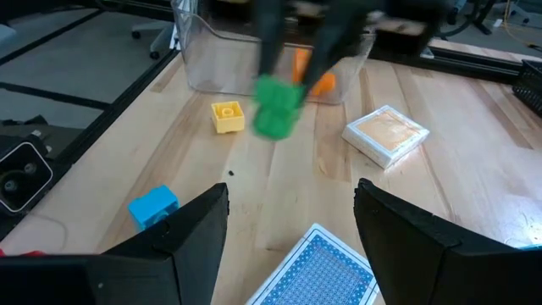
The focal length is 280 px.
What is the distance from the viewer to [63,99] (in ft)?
5.306

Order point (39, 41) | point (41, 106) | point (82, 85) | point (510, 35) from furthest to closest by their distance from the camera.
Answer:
point (510, 35)
point (39, 41)
point (82, 85)
point (41, 106)

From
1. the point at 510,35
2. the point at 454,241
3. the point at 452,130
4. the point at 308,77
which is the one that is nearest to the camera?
the point at 454,241

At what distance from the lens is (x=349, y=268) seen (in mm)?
205

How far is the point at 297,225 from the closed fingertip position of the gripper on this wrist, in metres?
0.147

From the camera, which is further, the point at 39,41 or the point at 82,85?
the point at 39,41

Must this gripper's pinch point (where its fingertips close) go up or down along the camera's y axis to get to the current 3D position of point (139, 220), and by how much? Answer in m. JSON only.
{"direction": "down", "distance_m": 0.033}

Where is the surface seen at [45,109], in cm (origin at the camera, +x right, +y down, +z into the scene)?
(-126.5, -22.7, 153.6)

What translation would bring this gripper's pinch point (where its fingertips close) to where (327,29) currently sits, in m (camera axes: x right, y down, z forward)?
(0.028, -0.100, 0.076)

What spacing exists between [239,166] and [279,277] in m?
0.126

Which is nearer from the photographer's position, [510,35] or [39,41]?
[39,41]

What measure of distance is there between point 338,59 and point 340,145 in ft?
0.444

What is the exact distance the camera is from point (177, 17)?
0.314 m

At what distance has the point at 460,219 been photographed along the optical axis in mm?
274

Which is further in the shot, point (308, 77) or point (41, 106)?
point (41, 106)

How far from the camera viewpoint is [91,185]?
0.251 metres

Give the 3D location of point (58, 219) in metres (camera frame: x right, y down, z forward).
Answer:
(-0.174, 0.057, 0.224)

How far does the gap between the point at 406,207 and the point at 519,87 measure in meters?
0.575

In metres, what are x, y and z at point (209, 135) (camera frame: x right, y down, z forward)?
(-0.069, -0.017, 0.319)

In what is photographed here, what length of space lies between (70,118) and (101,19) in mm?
1496

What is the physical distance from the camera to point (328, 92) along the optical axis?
15.02 inches

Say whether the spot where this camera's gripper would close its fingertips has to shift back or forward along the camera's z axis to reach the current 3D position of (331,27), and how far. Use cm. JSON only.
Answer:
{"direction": "forward", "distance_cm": 7.5}

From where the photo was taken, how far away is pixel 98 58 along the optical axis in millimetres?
2008

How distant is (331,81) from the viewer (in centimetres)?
36.9

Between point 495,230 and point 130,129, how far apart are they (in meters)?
0.396

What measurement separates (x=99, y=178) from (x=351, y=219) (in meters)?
0.240

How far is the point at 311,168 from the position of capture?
0.300 m
